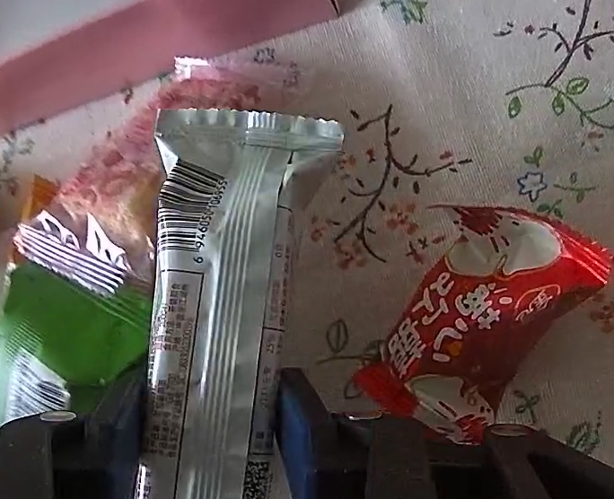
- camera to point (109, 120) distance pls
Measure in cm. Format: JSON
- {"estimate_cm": 26.0}
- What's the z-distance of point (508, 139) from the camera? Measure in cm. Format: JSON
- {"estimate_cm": 19.6}
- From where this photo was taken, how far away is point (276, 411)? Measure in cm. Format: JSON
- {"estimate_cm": 12.1}
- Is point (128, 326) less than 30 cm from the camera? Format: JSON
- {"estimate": true}
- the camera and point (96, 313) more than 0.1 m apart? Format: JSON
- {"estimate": true}
